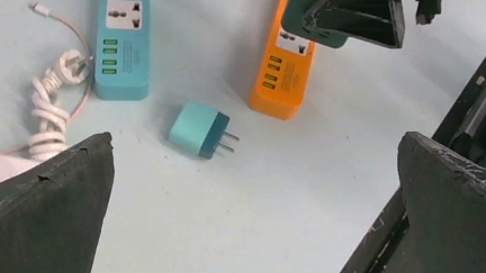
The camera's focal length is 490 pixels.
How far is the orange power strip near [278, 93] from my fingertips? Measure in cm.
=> The orange power strip near [278, 93] is 32.5 cm away.
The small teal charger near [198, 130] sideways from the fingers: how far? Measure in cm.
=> Something like 5.4 cm to the left.
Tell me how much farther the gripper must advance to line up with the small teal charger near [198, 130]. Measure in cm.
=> Approx. 17.0 cm.
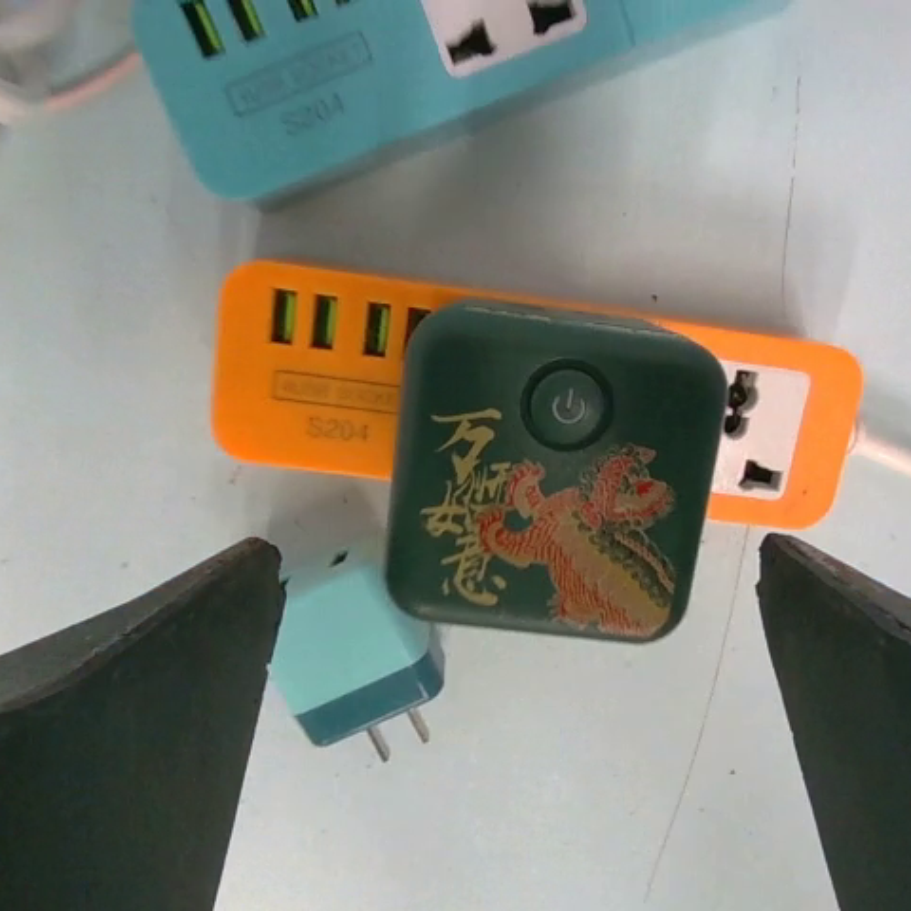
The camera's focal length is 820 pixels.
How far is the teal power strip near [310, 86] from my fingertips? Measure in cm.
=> The teal power strip near [310, 86] is 11.4 cm away.
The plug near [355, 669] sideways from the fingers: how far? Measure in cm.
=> Something like 4.4 cm to the left.
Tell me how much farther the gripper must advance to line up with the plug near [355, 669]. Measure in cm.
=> Approx. 1.3 cm.
